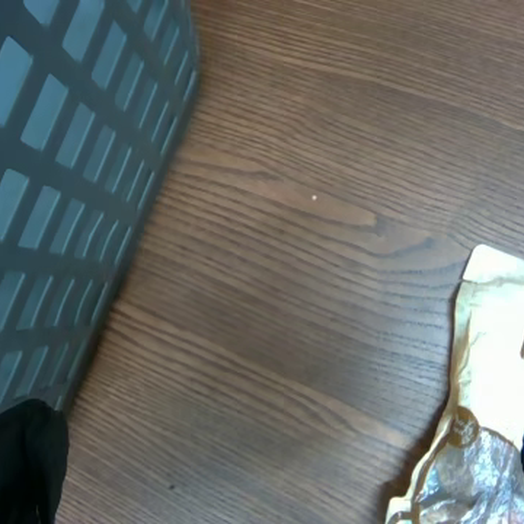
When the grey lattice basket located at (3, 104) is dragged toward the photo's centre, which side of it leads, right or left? Right.
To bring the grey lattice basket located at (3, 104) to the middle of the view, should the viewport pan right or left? Left.
